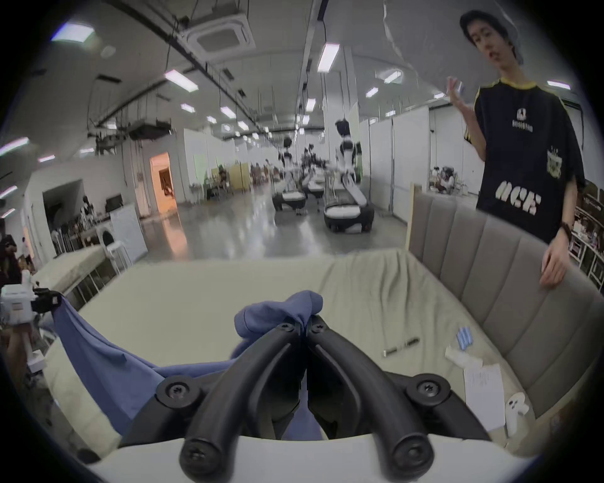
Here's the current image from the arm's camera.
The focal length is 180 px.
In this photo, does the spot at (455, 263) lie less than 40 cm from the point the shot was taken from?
No.

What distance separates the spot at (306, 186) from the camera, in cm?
473 cm.

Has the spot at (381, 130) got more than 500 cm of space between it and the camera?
No.

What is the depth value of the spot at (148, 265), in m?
0.94 m.

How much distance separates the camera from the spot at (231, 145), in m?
6.75 m.

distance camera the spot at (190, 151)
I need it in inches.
219 in.

